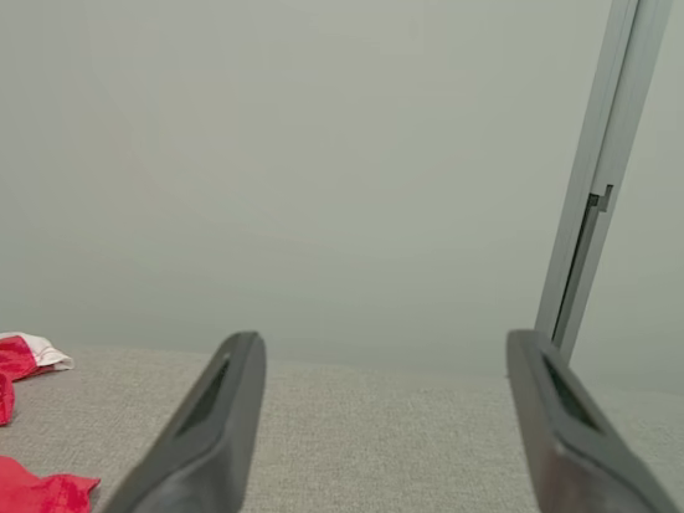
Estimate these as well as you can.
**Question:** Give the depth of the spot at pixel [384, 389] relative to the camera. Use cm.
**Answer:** 46.4 centimetres

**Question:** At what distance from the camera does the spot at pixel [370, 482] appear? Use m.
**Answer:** 0.343 metres

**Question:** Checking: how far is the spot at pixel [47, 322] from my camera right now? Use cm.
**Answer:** 77.0 centimetres

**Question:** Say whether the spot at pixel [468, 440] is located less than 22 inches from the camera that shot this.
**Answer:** yep

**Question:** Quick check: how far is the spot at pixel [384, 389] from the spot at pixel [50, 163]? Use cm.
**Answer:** 47.7 centimetres

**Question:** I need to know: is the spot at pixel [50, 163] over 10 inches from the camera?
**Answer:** yep

